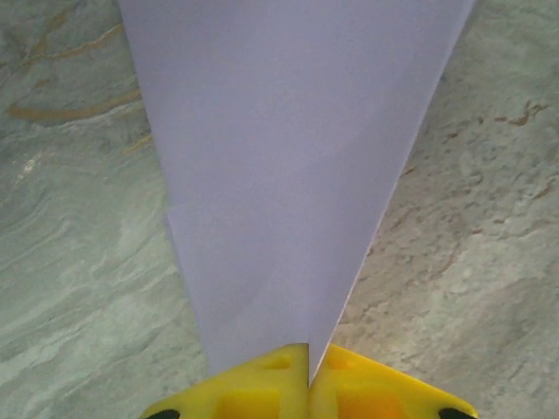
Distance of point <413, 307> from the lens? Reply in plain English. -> Point <413, 307> lies at roughly 104 mm from the camera.
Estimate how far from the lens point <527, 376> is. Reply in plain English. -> The depth at point <527, 376> is 103 mm.
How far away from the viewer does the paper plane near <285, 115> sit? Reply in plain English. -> The paper plane near <285, 115> is at a depth of 112 mm.
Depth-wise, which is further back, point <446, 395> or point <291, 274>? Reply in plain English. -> Between point <291, 274> and point <446, 395>, the one that lies farther from the camera is point <291, 274>.
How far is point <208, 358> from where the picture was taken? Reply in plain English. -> The estimated depth of point <208, 358> from the camera is 100 mm.
